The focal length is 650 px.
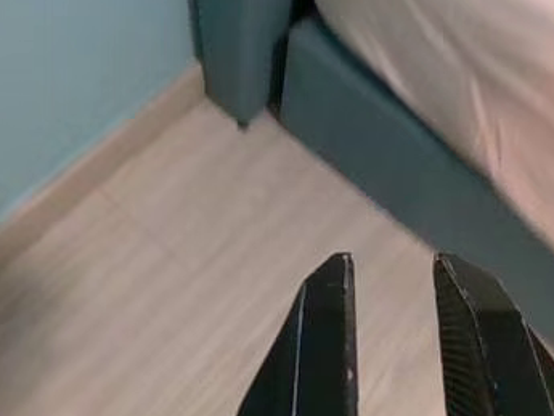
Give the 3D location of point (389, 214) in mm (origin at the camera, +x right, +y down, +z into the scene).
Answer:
(156, 9, 880)

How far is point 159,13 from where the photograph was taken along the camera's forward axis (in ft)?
2.501

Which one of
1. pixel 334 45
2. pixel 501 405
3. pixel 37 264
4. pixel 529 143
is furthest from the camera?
pixel 37 264

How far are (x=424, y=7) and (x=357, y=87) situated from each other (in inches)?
6.44

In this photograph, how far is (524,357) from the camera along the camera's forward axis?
0.077m

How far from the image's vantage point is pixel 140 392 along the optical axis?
2.590 feet

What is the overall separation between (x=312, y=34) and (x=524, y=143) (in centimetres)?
29.0

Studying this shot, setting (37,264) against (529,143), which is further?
(37,264)

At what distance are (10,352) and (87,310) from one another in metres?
0.099

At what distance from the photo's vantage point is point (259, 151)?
915 mm

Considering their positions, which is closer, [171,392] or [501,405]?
[501,405]

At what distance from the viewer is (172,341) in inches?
32.04

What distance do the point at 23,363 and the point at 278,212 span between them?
361 mm

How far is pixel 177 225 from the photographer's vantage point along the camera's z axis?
87.3cm

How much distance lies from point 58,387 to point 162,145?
1.107 feet

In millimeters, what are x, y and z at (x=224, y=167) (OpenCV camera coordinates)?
(-71, -55, 905)

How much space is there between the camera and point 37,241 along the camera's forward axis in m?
0.867

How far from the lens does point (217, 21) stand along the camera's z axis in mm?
778

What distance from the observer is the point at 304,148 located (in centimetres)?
92.1

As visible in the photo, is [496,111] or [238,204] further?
[238,204]

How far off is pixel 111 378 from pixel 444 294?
756mm

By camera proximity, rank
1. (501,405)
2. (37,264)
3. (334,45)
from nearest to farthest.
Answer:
1. (501,405)
2. (334,45)
3. (37,264)

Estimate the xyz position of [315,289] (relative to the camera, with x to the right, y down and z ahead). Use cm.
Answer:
(0.6, 1.2, 9.3)
